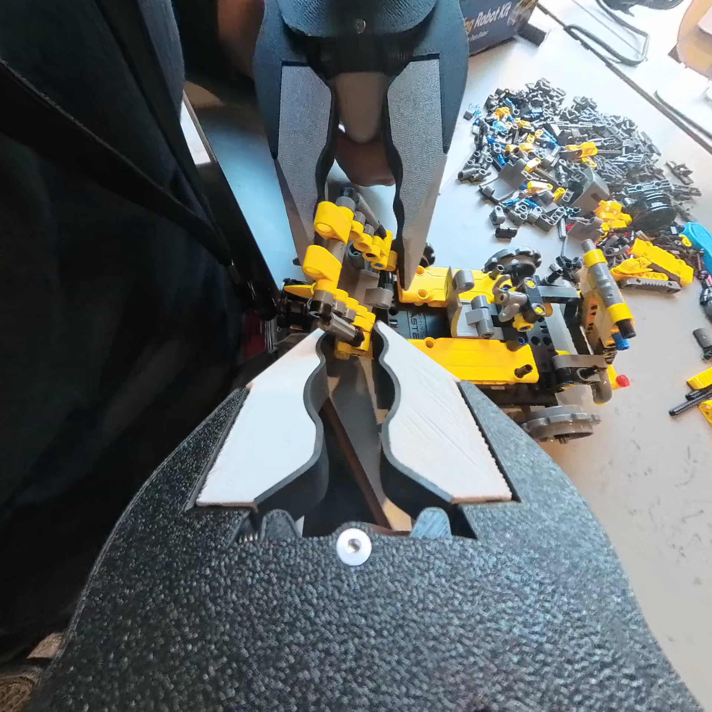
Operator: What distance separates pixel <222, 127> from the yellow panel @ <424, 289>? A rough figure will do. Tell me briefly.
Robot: Approximately 0.24 m.
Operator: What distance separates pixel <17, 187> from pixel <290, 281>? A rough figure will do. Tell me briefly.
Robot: Approximately 0.10 m.
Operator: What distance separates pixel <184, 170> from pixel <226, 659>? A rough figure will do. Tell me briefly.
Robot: Approximately 0.21 m.
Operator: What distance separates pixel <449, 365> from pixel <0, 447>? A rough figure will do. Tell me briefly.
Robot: Approximately 0.17 m.
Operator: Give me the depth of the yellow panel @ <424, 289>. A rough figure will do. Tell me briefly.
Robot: It's about 0.17 m away.
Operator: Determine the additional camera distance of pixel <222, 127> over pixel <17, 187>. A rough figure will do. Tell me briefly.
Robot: Depth difference is 0.17 m.
